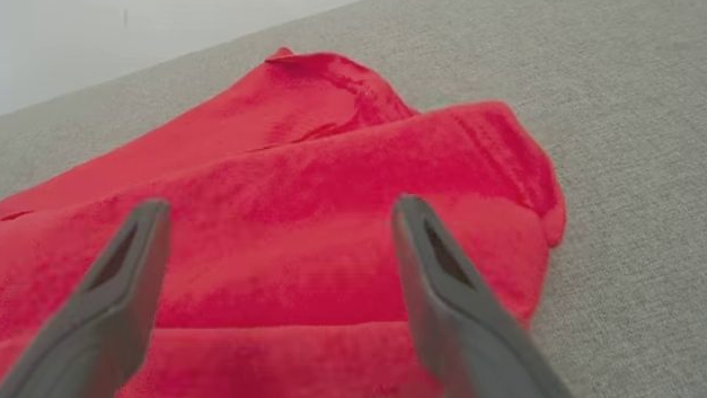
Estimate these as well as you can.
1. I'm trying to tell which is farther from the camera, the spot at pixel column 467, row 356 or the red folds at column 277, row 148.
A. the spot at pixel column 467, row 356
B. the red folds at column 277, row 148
B. the red folds at column 277, row 148
